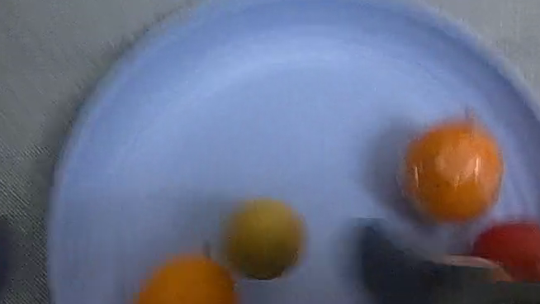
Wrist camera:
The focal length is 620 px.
How wide is the small yellow fruit @ (262, 235) from the gripper's point of view? Tell me briefly.
The true width of the small yellow fruit @ (262, 235) is 0.025 metres.
Quick one: depth of the blue plate? Tell me briefly.
The blue plate appears at a camera distance of 0.224 metres.
